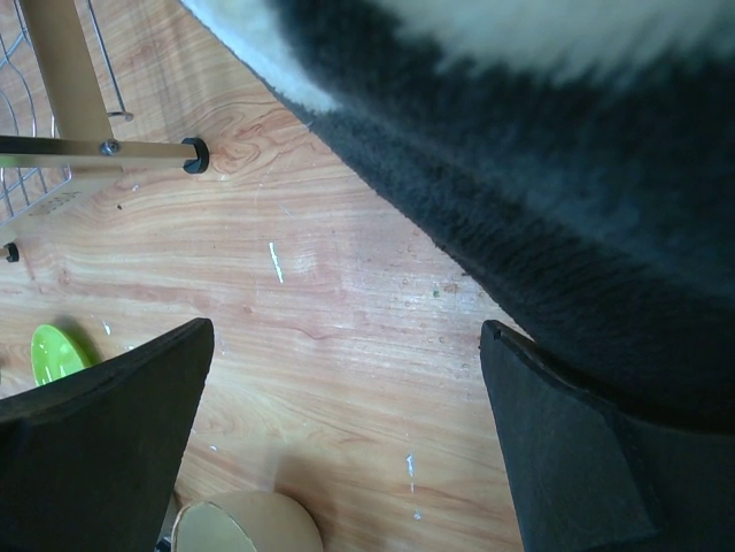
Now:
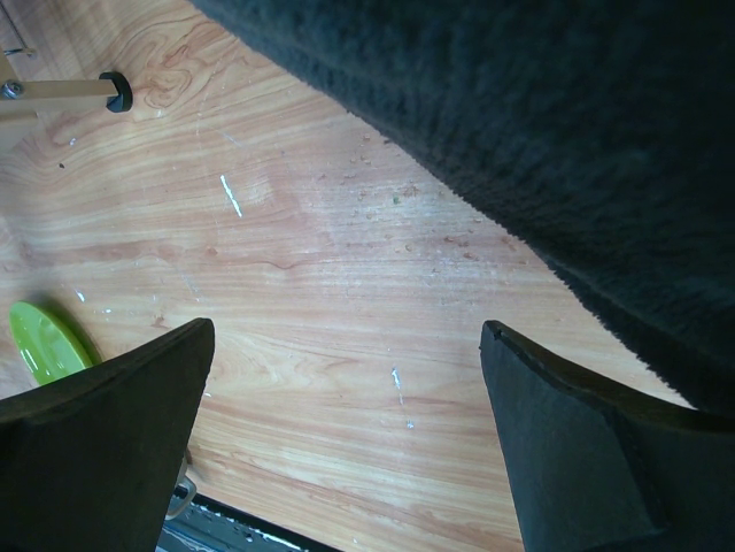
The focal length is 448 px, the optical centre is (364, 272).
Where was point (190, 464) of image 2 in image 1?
[180, 510]
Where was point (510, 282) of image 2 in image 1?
hidden
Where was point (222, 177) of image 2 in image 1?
[270, 244]
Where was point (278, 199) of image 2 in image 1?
[321, 273]
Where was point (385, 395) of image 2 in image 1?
[396, 480]
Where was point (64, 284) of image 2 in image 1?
[94, 315]
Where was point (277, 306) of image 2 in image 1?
[301, 373]
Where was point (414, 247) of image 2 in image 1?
[447, 340]
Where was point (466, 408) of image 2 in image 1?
[479, 508]
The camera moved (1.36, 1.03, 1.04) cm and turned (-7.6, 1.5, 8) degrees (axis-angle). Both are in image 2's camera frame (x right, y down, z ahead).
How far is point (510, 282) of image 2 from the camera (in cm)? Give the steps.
Same point in image 1: hidden, so can't triangulate
Depth ≈ 19.7 cm
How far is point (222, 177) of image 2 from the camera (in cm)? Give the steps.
Same point in image 1: (270, 244)
Lens distortion: small
With the camera's turn undone = (270, 244) rotated by (7.6, -1.5, -8) degrees = (249, 198)
Shift in x = 249 − 222 = 27 px
Pixels from centre = 249 − 364 = -115 px
Depth = (focal length × move right − pixels from centre × move ahead) ÷ shift = (448 × 1.36 − (-115) × 1.04) ÷ 27 = (609.28 − (-119.6)) ÷ 27 = 728.88 ÷ 27 = 27.0 cm
